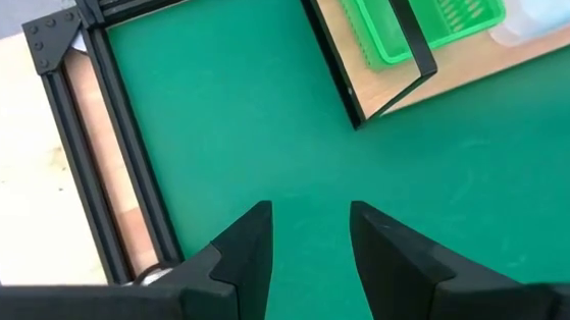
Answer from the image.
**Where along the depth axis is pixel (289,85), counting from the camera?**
The camera is 37.5 cm from pixel (289,85).

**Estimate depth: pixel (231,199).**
About 36.3 cm.

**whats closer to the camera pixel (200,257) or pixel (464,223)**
Pixel (200,257) is nearer the lens.

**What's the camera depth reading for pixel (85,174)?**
Around 34.3 cm.

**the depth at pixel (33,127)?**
Around 35.1 cm.

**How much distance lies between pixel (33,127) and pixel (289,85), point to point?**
Best guess: 28.4 cm.

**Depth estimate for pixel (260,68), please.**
37.5 cm, roughly.

